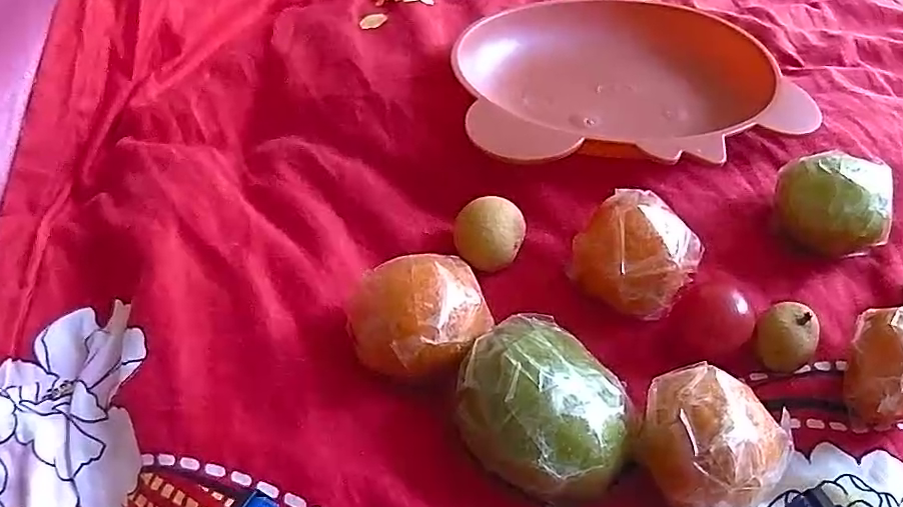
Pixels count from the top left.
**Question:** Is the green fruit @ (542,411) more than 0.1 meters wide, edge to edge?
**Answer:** no

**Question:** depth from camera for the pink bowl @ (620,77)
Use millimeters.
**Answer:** About 290 millimeters.

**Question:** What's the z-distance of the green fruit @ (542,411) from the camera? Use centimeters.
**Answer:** 15.6 centimeters or so.

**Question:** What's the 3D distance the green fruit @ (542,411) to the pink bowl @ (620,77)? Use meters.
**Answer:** Looks like 0.204 meters.

